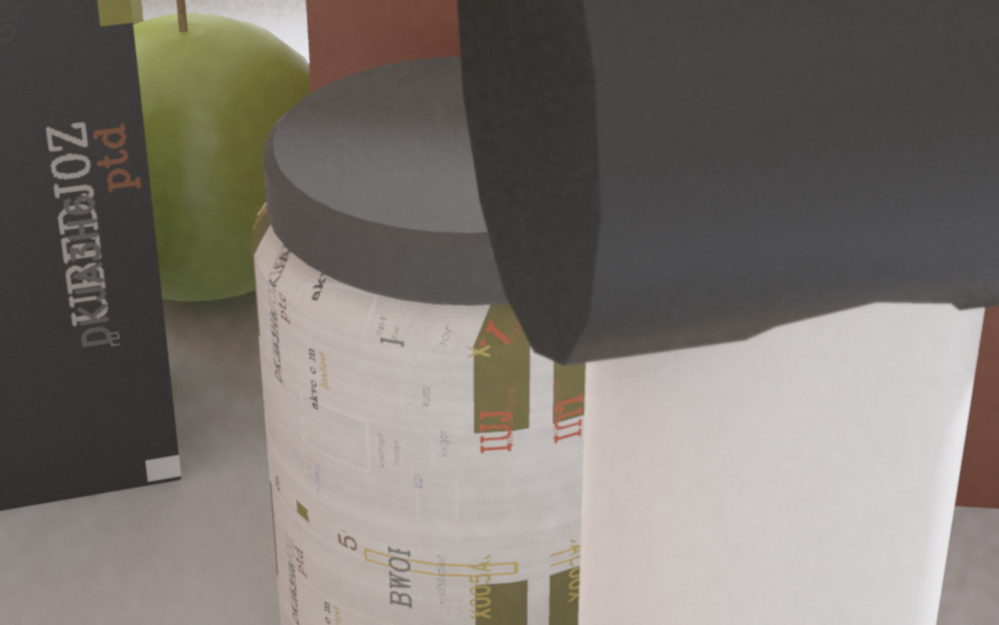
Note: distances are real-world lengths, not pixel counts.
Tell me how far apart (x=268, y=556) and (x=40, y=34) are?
0.132 m

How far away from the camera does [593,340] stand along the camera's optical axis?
0.677 ft

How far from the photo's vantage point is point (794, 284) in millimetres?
204

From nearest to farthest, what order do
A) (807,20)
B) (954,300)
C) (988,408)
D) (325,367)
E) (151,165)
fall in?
(807,20), (954,300), (325,367), (988,408), (151,165)

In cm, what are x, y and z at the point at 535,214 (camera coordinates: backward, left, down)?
(-21.7, -0.4, -1.1)

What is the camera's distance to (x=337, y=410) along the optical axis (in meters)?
0.361

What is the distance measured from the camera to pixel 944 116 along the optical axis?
196 millimetres

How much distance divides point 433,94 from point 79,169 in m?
0.093

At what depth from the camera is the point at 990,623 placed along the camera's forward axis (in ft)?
1.436

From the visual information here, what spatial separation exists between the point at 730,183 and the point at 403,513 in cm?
18.6

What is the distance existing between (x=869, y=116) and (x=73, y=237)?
0.916ft

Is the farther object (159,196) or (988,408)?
(159,196)

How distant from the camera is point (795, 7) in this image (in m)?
0.191

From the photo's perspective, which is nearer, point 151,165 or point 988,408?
point 988,408

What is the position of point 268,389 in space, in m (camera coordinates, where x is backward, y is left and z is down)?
(-0.382, 0.045, 0.015)

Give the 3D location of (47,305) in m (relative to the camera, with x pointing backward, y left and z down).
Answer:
(-0.446, 0.104, -0.002)

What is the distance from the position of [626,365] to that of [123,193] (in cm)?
23.2

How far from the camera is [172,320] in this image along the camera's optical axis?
0.546 m

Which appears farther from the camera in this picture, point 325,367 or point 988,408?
point 988,408

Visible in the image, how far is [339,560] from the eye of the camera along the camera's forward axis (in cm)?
38.1

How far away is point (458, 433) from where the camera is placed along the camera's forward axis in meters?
0.355

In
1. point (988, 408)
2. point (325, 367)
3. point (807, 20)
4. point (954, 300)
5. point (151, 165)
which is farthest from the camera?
point (151, 165)
